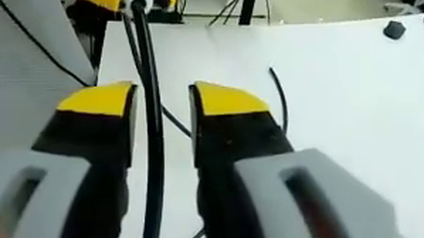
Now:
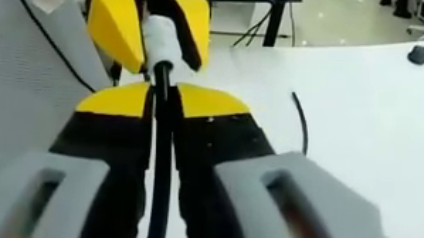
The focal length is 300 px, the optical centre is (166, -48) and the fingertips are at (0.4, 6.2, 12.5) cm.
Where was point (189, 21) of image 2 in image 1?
out of view
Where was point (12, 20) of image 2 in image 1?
out of view
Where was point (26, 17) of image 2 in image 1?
[3, 6]
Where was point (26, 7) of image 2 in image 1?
[0, 2]
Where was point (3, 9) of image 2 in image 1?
out of view
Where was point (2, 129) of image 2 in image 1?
out of view
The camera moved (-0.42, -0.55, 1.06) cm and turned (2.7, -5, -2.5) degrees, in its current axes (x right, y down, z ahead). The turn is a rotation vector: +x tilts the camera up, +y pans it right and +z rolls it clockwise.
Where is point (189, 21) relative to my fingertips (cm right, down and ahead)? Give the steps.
Match in image 1: out of view, so can't triangulate
Estimated depth ≈ 15.3 cm
Right of the camera = (x - centre x) * depth / focal length = (189 - 166) * 15.3 / 300 = 1.2 cm
Down from the camera = (y - centre y) * depth / focal length = (21 - (-48)) * 15.3 / 300 = 3.5 cm
From the fingertips = (right, down, depth) - fingertips = (1.2, 3.5, 15.3) - (0.4, 6.2, 12.5) = (0.8, -2.7, 2.8) cm
Between the fingers? no
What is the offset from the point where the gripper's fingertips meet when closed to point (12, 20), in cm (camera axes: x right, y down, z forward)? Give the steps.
Match in image 1: out of view, so can't triangulate
Estimated depth ≈ 30.6 cm
Right of the camera ≈ -17.8 cm
Down from the camera ≈ 7.9 cm
From the fingertips = (right, down, depth) - fingertips = (-17.8, 7.9, 30.6) - (0.4, 6.2, 12.5) = (-18.2, 1.7, 18.1) cm
Between the fingers? no
